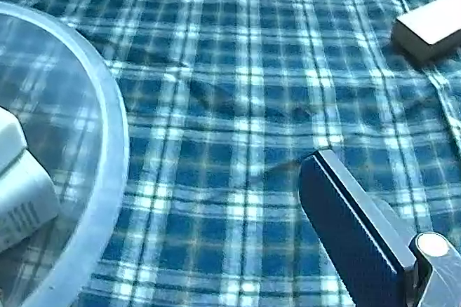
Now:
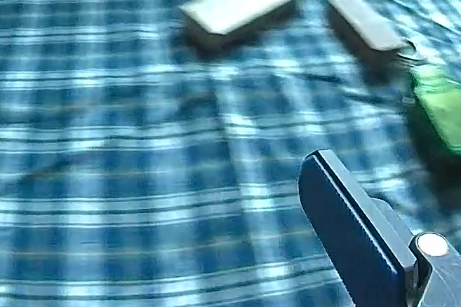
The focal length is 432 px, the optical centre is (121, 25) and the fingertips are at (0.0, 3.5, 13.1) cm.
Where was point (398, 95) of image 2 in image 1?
out of view
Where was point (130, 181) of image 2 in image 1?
[370, 176]
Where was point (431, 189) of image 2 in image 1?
out of view
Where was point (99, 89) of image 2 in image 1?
[329, 88]
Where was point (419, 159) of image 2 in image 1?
out of view
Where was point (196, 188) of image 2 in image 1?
[430, 184]
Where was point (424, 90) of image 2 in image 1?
out of view
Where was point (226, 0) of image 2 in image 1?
[429, 15]
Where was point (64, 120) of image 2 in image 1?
[301, 115]
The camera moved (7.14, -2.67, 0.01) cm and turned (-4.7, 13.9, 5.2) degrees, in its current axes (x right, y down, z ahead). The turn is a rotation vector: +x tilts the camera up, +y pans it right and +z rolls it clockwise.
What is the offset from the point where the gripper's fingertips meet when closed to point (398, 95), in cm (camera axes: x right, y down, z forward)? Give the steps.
In image 1: out of view, so can't triangulate
Estimated depth ≈ 21.9 cm
Right of the camera ≈ 16.7 cm
Down from the camera ≈ 4.2 cm
From the fingertips = (right, down, depth) - fingertips = (16.7, 4.2, 21.9) - (0.0, 3.5, 13.1) = (16.7, 0.7, 8.8) cm
Would closing now pinch that exact spot? no
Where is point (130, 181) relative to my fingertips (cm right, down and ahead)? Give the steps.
In image 1: (370, 176)
Lens distortion: too large to triangulate
Estimated depth ≈ 18.9 cm
Right of the camera ≈ 0.4 cm
Down from the camera ≈ 7.1 cm
From the fingertips = (right, down, depth) - fingertips = (0.4, 7.1, 18.9) - (0.0, 3.5, 13.1) = (0.4, 3.6, 5.8) cm
Would closing now pinch that exact spot? no
